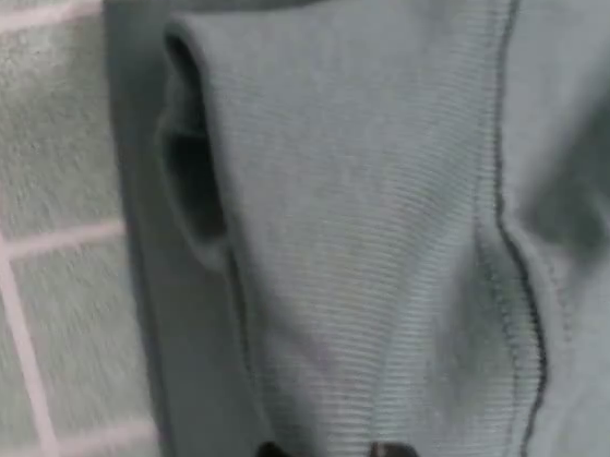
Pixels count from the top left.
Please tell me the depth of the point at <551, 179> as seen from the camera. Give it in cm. 17.0 centimetres.
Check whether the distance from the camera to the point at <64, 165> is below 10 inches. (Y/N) Y
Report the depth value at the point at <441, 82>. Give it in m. 0.160 metres, roughly.
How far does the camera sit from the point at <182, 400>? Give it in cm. 17.8 centimetres.
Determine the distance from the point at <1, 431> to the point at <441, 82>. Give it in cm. Straight line: 10.0 centimetres.
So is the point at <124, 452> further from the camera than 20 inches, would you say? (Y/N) N
